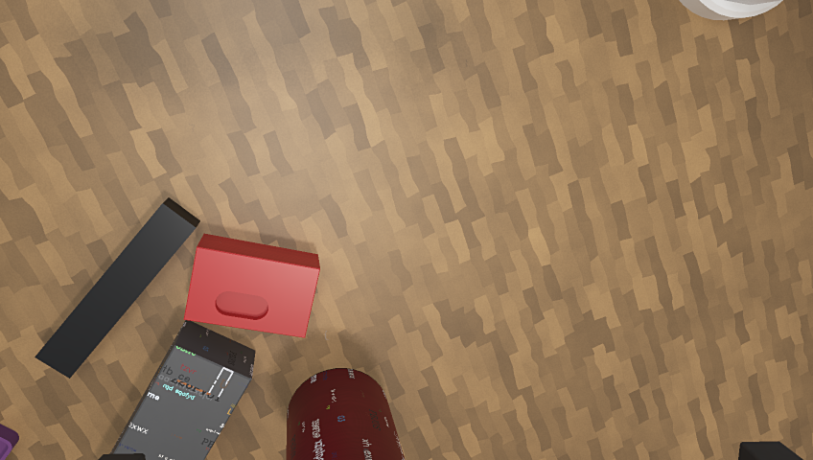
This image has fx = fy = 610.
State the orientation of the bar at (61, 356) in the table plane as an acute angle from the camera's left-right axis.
48 deg

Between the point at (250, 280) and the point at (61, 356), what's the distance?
12 cm

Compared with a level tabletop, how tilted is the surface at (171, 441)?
0 deg

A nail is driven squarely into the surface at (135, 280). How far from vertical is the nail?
0 deg

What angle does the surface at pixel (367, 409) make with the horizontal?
90 deg

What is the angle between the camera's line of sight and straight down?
17 deg

